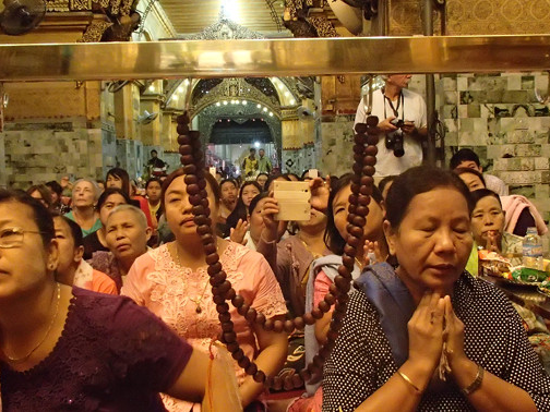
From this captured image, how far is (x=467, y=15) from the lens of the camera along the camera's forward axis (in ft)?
19.2

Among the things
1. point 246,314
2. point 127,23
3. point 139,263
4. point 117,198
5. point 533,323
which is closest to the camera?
point 246,314

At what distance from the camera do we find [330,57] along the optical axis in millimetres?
1770

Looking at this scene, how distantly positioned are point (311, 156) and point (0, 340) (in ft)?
58.9

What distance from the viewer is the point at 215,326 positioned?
2519 millimetres

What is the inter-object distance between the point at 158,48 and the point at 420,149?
10.6ft

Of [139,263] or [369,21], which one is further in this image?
[369,21]

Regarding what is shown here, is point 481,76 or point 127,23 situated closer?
point 481,76

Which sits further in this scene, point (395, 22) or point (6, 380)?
point (395, 22)

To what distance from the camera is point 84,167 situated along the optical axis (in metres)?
11.2

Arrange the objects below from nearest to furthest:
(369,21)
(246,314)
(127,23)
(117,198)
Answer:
(246,314) < (117,198) < (369,21) < (127,23)

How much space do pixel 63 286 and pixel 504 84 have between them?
200 inches

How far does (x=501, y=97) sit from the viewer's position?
19.4 ft

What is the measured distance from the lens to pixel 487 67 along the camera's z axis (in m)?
1.83

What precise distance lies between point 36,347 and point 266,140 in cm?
2633

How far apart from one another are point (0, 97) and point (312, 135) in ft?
61.8

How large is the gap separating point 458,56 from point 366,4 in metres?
5.34

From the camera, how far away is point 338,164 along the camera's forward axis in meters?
11.4

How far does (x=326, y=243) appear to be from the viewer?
3223 millimetres

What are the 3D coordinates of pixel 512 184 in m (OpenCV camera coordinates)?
(2.19, -0.20, 6.01)

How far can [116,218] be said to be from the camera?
3.62 m

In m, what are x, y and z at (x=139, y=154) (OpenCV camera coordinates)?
(-3.33, -1.27, 15.74)

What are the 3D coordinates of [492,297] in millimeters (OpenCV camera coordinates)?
(630, 264, 1884)
